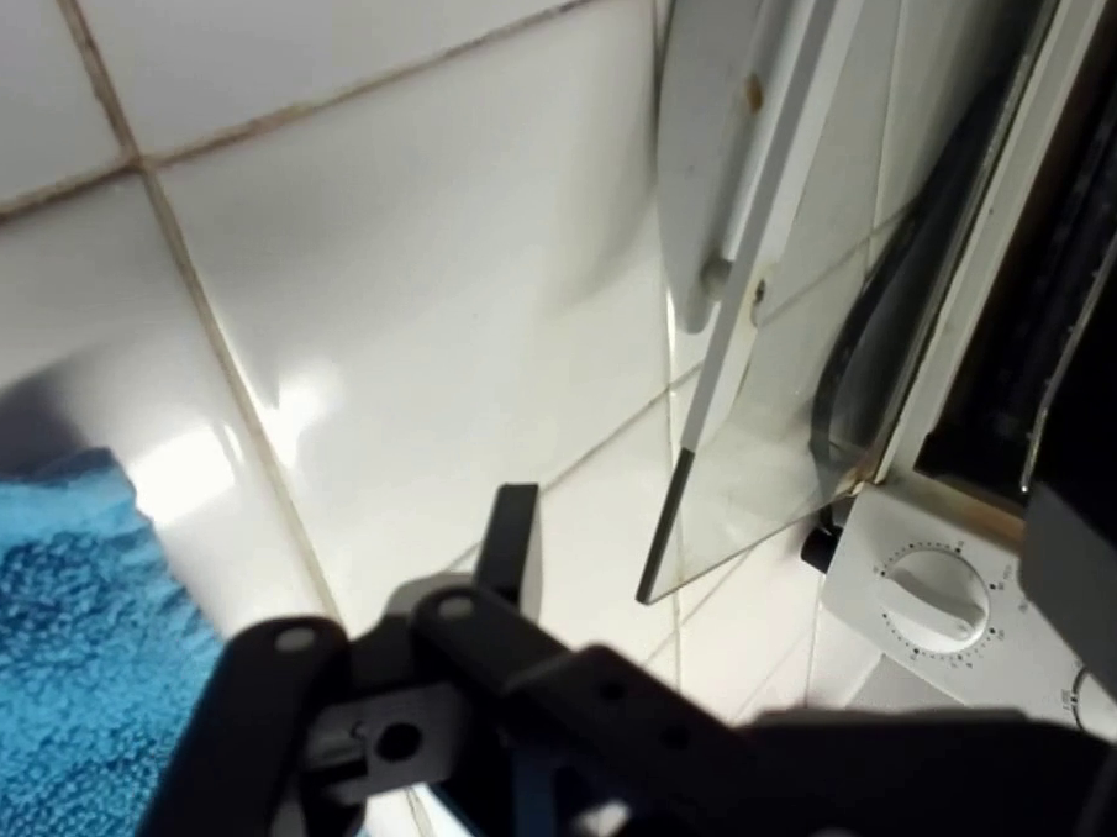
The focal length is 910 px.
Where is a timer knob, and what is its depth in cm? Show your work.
Position in the image: (930, 591)
Endpoints: (894, 628), (975, 574)
Size in the image = √((975 - 894)² + (628 - 574)²) = 97 px
Actual size ≈ 3.8 cm
Distance = focal length · actual size / size in the image = 910 · 3.8 / 97 = 35.6 cm
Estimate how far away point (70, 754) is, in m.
0.15
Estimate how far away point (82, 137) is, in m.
0.12
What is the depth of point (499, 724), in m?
0.10
